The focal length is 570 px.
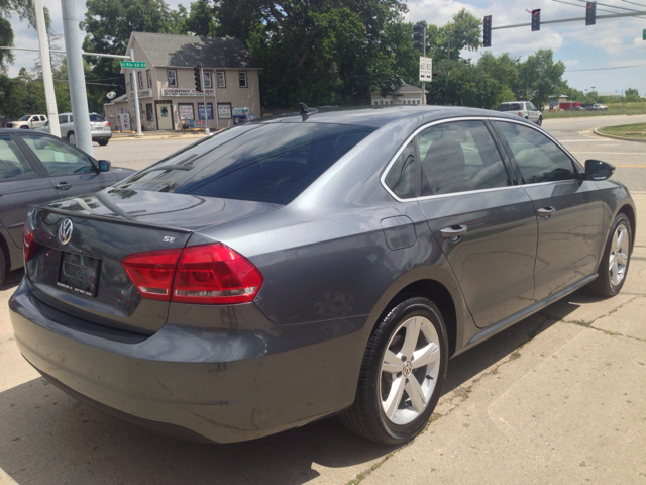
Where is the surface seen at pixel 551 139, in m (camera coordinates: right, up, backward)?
(1.76, 0.79, -4.40)

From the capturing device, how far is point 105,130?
30547mm

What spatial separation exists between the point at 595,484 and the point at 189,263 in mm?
2091

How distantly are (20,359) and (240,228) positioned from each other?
2.65 m

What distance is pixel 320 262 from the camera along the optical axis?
242 centimetres

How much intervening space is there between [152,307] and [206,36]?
62.0 m

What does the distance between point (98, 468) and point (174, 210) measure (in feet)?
4.29

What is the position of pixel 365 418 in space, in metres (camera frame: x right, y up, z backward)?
(0.20, -0.83, -2.70)

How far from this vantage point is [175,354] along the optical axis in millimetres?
2191

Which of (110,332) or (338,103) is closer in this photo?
(110,332)

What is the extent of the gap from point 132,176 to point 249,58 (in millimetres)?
54853

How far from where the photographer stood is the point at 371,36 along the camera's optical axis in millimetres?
50281

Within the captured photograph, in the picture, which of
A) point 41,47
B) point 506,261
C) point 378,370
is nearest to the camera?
point 378,370

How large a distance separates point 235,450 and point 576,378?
87.2 inches

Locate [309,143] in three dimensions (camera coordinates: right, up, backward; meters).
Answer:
(-0.07, 0.53, -3.06)

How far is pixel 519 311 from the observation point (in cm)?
381

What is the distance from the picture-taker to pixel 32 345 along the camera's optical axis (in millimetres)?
2756

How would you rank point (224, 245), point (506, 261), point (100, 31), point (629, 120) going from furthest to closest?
1. point (100, 31)
2. point (629, 120)
3. point (506, 261)
4. point (224, 245)

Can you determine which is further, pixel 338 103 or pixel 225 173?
pixel 338 103

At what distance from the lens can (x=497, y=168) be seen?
3.69 metres

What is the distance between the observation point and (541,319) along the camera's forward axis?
4.77 m

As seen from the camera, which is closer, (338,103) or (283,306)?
(283,306)

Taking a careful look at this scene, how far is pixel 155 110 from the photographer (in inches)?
2042
